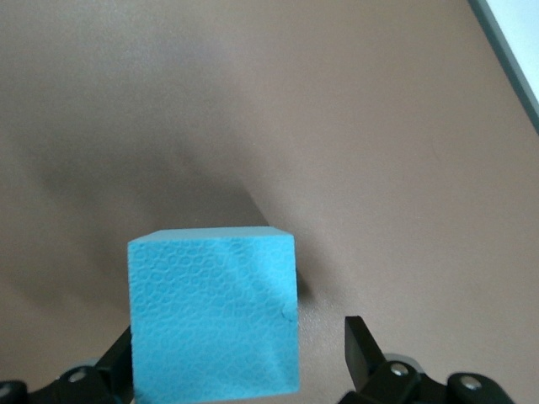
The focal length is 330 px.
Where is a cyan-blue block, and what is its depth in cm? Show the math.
Pixel: (214, 295)
Opposite edges: (131, 318), (296, 311)
Apparent size = √((296 - 131)² + (318 - 311)²) = 165 px
Physical size ≈ 5.8 cm
Distance = focal length · physical size / apparent size = 330 · 5.8 / 165 = 11.6 cm
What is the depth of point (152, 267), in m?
0.11
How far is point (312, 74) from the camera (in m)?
0.18
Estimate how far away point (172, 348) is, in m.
0.11
